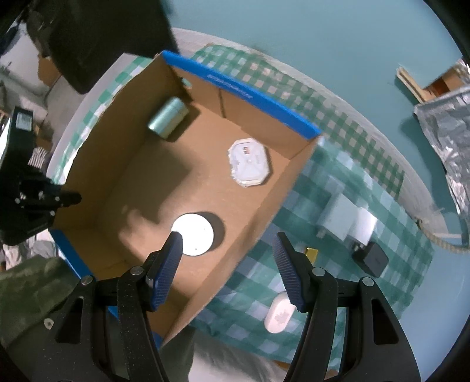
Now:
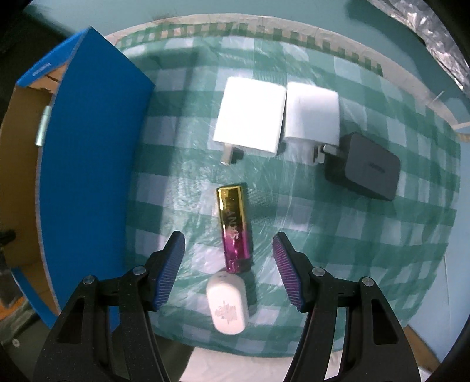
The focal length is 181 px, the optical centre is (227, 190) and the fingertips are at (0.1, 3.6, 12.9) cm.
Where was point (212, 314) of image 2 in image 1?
[271, 317]
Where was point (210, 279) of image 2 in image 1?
[279, 295]
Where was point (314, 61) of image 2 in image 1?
[373, 190]
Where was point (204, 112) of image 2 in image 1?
[314, 199]
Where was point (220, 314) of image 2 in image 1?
[277, 318]
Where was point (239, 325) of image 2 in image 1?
[283, 327]
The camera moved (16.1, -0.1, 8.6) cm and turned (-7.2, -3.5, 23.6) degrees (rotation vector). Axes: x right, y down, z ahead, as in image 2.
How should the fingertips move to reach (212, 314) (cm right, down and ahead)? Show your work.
Match in image 1: (271, 317)
Lens distortion: too large to triangulate
Depth ~ 14.3 cm
Right of the camera ~ -1.4 cm
Down from the camera ~ 11.8 cm
Offset = (right, down, depth) - fingertips = (-1.4, 11.8, 14.3) - (0.1, 3.6, 12.9) = (-1.5, 8.2, 1.4) cm
If I closed now, would that point be between the fingertips? no
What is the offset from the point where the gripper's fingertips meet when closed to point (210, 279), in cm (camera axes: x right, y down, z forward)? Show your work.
Match in image 1: (279, 295)
Lens distortion: too large to triangulate
Depth ~ 15.5 cm
Right of the camera ~ -1.6 cm
Down from the camera ~ 8.4 cm
Offset = (right, down, depth) - fingertips = (-1.6, 8.4, 15.5) - (0.1, 3.6, 12.9) = (-1.7, 4.8, 2.6) cm
If I closed now, would that point be between the fingertips? no
